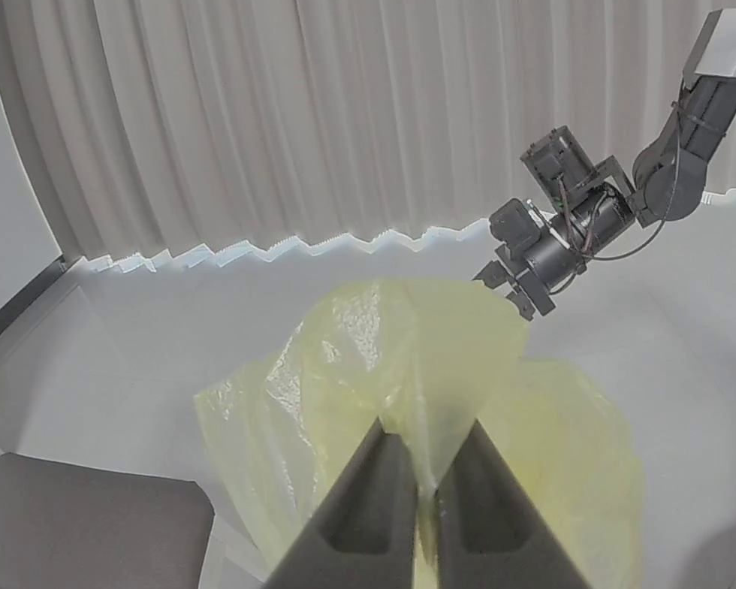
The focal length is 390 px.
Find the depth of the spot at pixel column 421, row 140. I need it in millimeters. ~1300 mm.
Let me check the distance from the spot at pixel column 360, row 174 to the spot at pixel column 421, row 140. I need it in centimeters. ~26.5 cm.
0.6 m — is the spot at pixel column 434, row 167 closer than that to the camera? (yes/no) No.
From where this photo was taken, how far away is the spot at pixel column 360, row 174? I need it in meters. ~1.400 m.
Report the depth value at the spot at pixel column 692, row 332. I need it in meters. ~0.868 m.
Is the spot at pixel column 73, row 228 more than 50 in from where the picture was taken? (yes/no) Yes.
